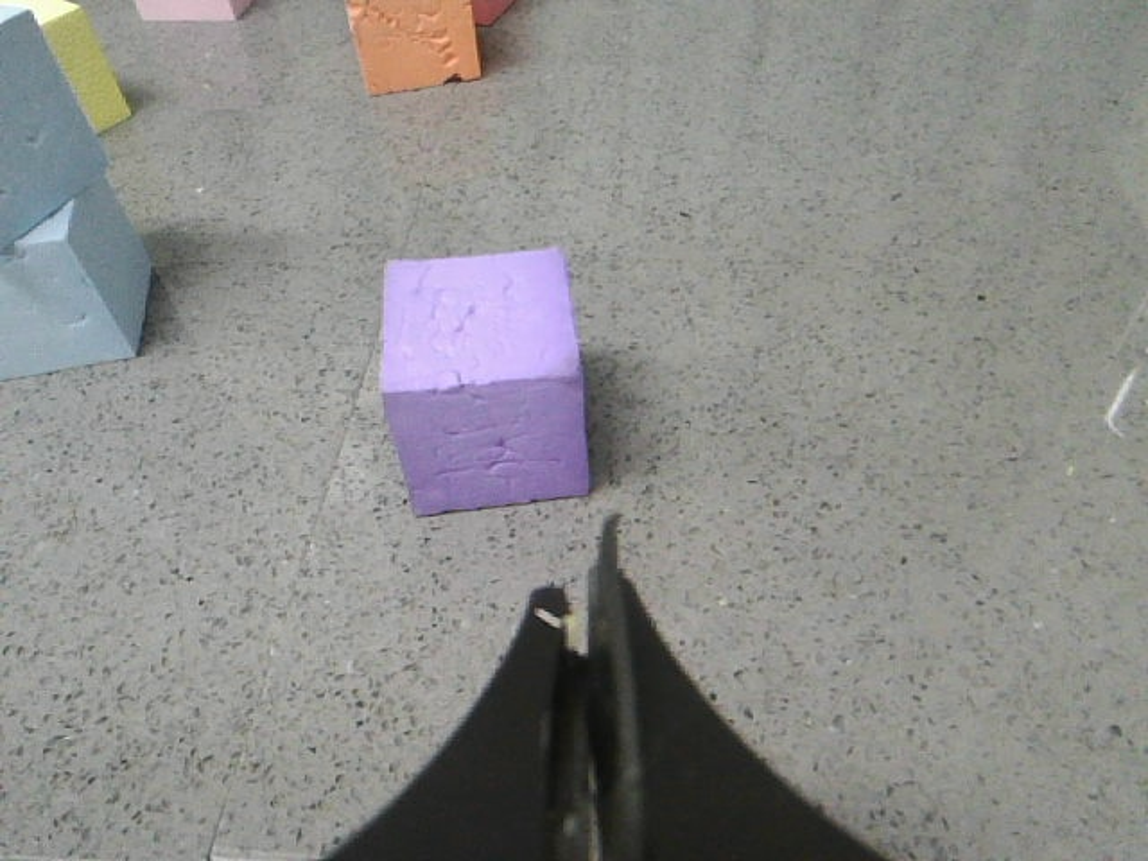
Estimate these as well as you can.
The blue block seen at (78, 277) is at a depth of 321 mm.
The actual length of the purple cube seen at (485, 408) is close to 81 mm.
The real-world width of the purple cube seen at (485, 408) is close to 56 mm.
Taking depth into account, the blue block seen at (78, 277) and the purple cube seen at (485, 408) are 172 mm apart.
